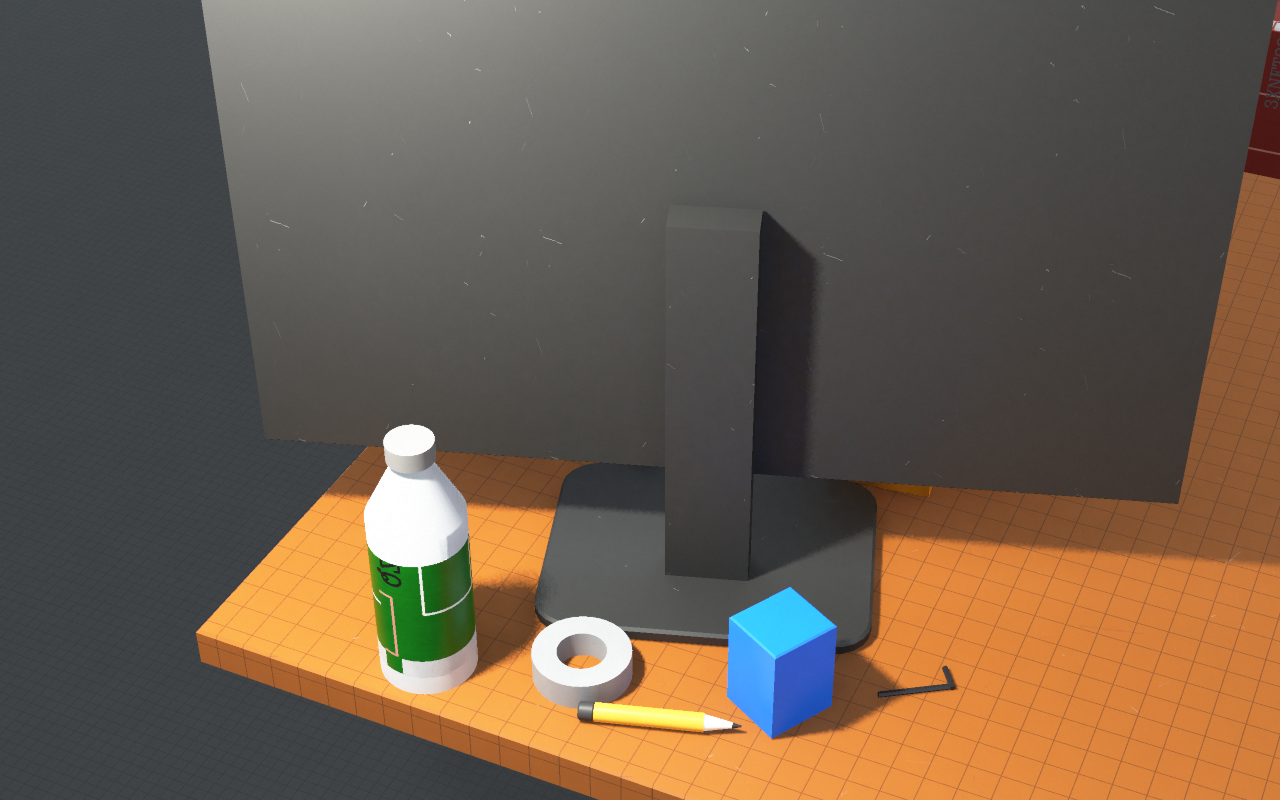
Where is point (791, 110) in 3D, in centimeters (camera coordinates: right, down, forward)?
(8.6, -16.5, 115.8)

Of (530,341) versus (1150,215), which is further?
(530,341)

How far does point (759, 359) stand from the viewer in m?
1.264

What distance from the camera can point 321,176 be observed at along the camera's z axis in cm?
122.3

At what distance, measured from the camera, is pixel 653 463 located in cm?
132.3

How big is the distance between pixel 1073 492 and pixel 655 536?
28.0 centimetres

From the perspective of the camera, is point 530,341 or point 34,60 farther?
point 34,60

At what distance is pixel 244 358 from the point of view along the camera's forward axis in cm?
278.3

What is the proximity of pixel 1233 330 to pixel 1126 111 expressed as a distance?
50.3 cm

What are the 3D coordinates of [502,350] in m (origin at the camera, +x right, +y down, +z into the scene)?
(-0.087, -0.031, 1.284)

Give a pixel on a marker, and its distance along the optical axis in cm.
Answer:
[650, 717], 123.9 cm

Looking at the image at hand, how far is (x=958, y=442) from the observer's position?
50.52 inches

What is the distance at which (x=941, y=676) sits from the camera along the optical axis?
50.41 inches

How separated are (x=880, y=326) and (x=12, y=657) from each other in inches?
55.84

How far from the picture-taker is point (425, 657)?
4.106ft

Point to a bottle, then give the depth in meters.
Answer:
(420, 568), 1.208 meters

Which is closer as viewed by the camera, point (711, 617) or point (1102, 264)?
point (1102, 264)

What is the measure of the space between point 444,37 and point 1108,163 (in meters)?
0.384

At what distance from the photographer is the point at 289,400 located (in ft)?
4.360
